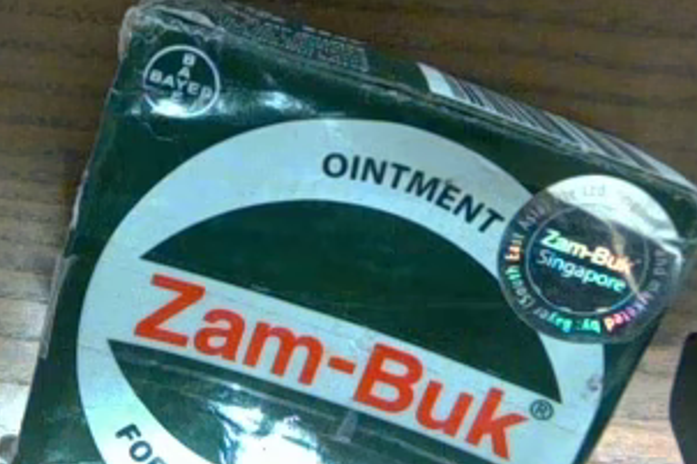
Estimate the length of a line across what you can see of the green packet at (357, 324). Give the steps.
Physical size: about 6.5 cm
Endpoints: (68, 246), (620, 396)
Size in the image = sqrt((620 - 68)^2 + (396 - 246)^2) = 572 px
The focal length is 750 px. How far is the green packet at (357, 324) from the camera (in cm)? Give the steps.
Depth = focal length * physical size / size in the image = 750 * 6.5 / 572 = 8.5 cm
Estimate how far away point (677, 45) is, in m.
0.095
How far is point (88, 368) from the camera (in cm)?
8.6
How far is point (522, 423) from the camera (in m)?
0.085
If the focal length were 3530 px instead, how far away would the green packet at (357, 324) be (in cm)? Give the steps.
Depth = focal length * physical size / size in the image = 3530 * 6.5 / 572 = 40.1 cm
